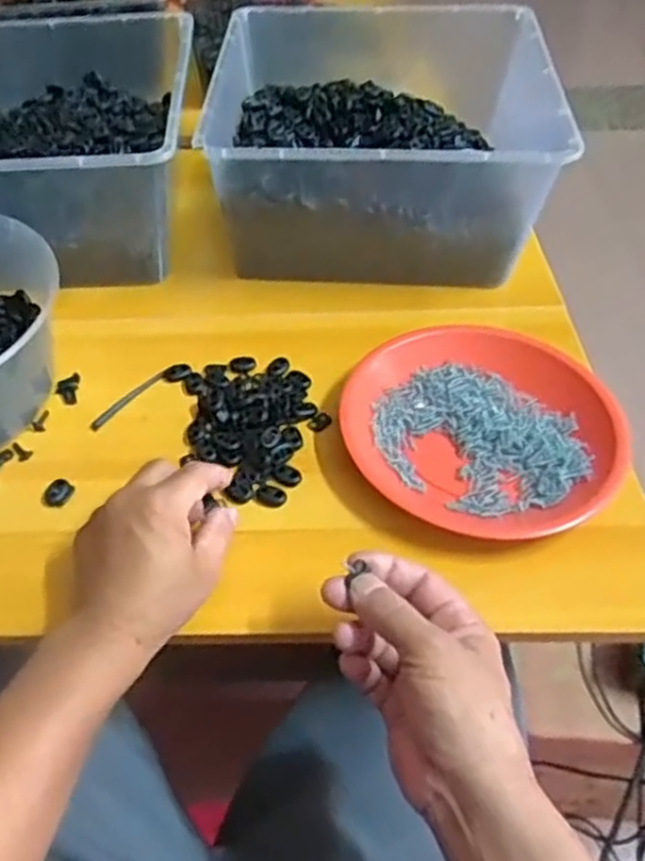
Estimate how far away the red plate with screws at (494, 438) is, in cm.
54.5
